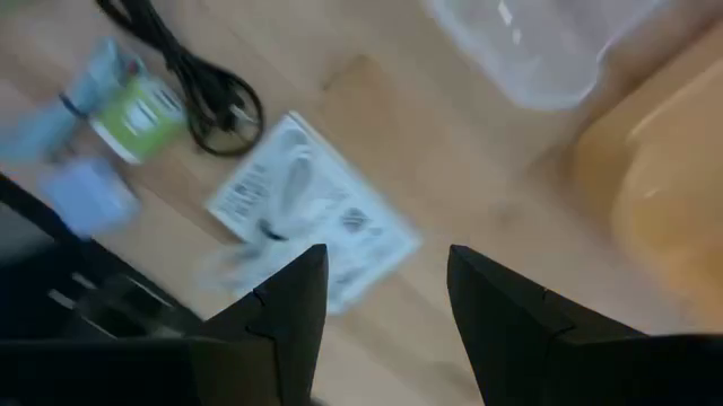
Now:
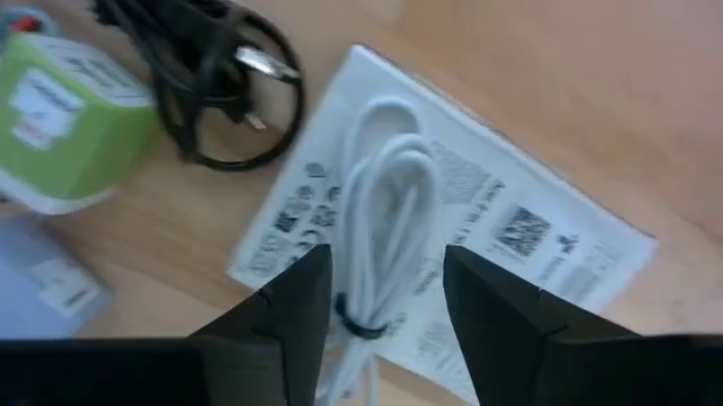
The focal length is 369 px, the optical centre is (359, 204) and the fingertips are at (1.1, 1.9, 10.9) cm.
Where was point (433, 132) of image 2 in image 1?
[318, 161]
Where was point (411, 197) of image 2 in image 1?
[299, 176]
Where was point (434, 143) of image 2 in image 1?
[317, 167]
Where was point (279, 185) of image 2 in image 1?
[240, 170]
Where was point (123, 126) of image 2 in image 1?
[172, 131]
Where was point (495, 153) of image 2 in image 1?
[348, 178]
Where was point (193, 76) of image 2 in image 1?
[209, 110]
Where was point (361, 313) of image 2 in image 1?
[278, 230]
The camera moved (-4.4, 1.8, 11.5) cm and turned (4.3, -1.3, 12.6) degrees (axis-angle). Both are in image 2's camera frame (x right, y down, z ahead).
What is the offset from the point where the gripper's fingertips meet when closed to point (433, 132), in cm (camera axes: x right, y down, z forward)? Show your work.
Same point in image 1: (318, 161)
Lens distortion: small
Without the rotation = (318, 161) rotated by (-4.3, 1.3, -12.6) degrees = (321, 198)
Shift in x = 321 - 433 = -112 px
Pixels from centre = 321 - 359 = -38 px
Depth = (focal length · move right - pixels from centre · move ahead) / shift = (369 · (-4.4) - (-38) · 11.5) / (-112) = (-1623.6 - (-437)) / (-112) = -1186.6 / (-112) = 10.6 cm
Right of the camera = (x - centre x) · depth / focal length = (433 - 359) · 10.6 / 369 = 2.1 cm
Down from the camera = (y - centre y) · depth / focal length = (132 - 204) · 10.6 / 369 = -2.1 cm
From the fingertips = (right, down, depth) - fingertips = (2.1, -2.1, 10.6) - (1.1, 1.9, 10.9) = (1.0, -4.0, -0.3) cm
Would closing now pinch that exact spot? no
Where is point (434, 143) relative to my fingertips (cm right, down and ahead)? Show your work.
Same point in image 1: (317, 167)
Lens distortion: small
Without the rotation = (317, 167) rotated by (-4.3, 1.3, -12.6) degrees = (322, 204)
Shift in x = 322 - 434 = -112 px
Pixels from centre = 322 - 359 = -37 px
Depth = (focal length · move right - pixels from centre · move ahead) / shift = (369 · (-4.4) - (-37) · 11.5) / (-112) = (-1623.6 - (-425.5)) / (-112) = -1198.1 / (-112) = 10.7 cm
Right of the camera = (x - centre x) · depth / focal length = (434 - 359) · 10.7 / 369 = 2.2 cm
Down from the camera = (y - centre y) · depth / focal length = (143 - 204) · 10.7 / 369 = -1.8 cm
From the fingertips = (right, down, depth) - fingertips = (2.2, -1.8, 10.7) - (1.1, 1.9, 10.9) = (1.1, -3.7, -0.2) cm
Would closing now pinch that exact spot? no
